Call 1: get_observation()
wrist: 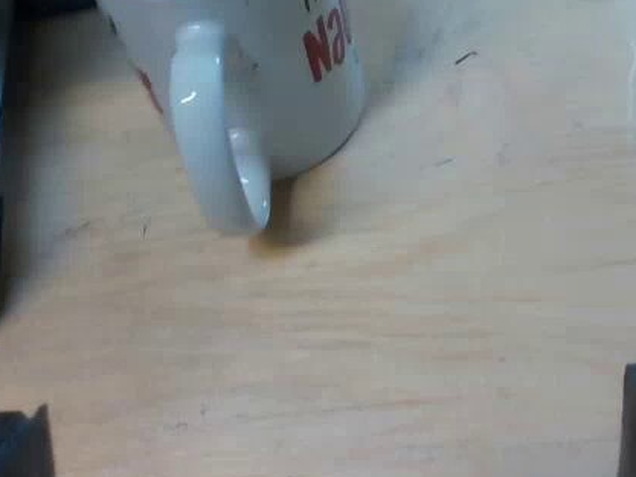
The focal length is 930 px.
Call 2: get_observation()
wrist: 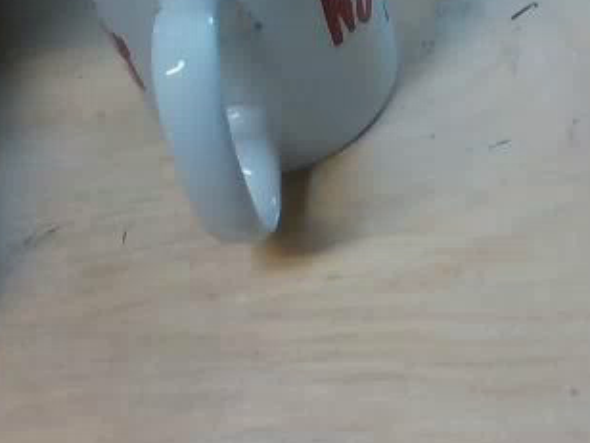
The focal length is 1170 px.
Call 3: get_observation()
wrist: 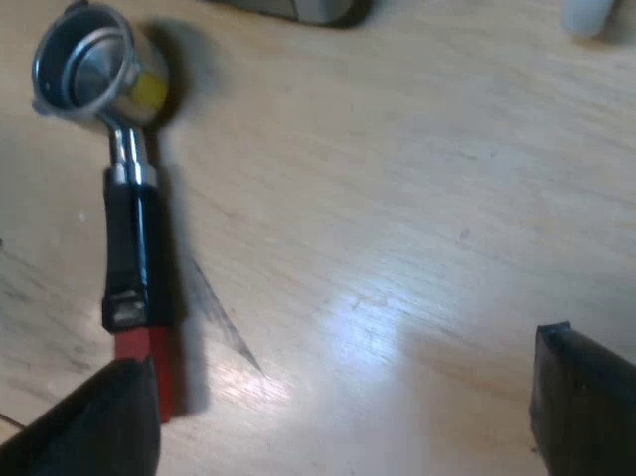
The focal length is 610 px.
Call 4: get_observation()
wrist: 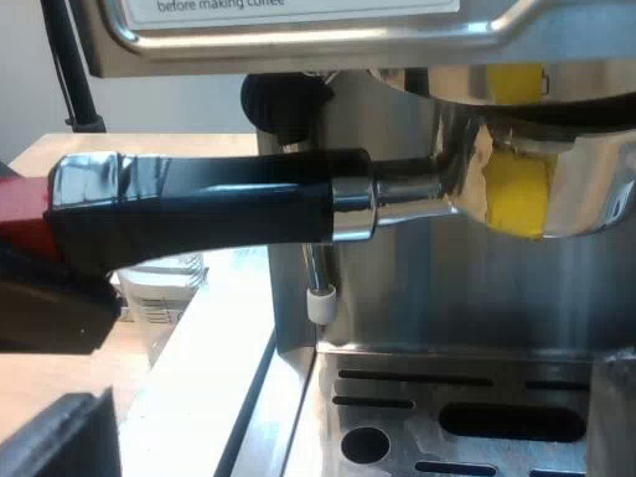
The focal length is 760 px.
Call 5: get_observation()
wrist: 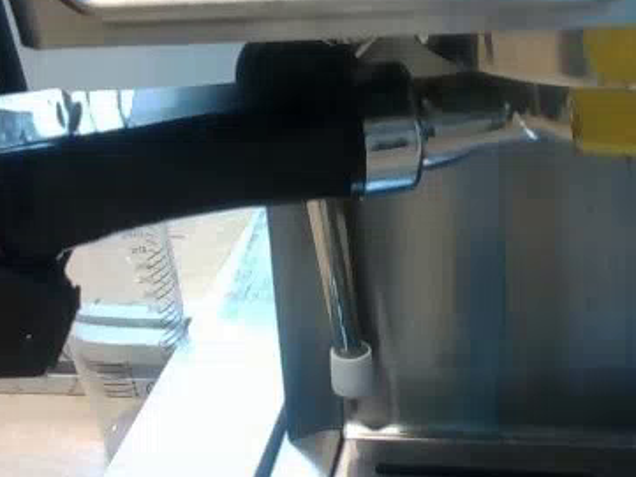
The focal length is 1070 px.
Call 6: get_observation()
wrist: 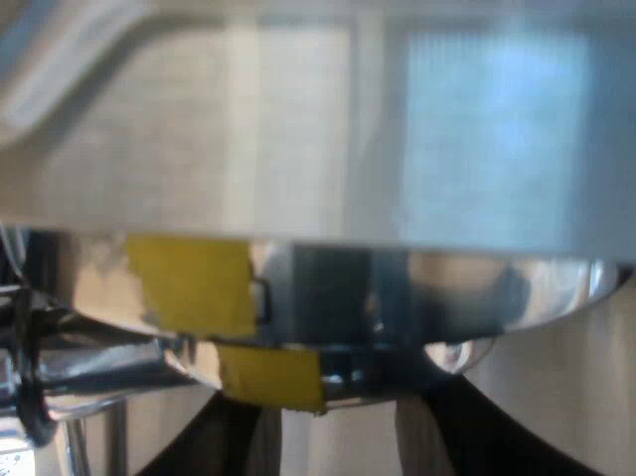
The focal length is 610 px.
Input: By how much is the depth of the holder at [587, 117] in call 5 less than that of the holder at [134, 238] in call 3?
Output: 7.6 cm
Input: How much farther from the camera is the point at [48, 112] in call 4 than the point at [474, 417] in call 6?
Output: 109.5 cm
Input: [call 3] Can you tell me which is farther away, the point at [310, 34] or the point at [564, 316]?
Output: The point at [310, 34]
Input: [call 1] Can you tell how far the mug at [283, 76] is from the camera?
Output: 30.9 cm
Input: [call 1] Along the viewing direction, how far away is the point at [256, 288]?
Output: 32.5 cm
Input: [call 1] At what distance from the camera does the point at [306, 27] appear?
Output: 30.1 cm
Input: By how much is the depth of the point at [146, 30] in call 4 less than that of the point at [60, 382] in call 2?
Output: 16.3 cm
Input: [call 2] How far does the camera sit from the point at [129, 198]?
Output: 36.1 cm
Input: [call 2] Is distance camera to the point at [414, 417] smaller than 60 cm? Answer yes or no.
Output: Yes
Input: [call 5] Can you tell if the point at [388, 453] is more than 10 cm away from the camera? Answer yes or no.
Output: Yes
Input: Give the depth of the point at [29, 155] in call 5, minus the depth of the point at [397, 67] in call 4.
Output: 4.2 cm
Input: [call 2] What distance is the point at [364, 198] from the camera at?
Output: 33.8 cm
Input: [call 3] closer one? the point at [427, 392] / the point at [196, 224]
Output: The point at [427, 392]
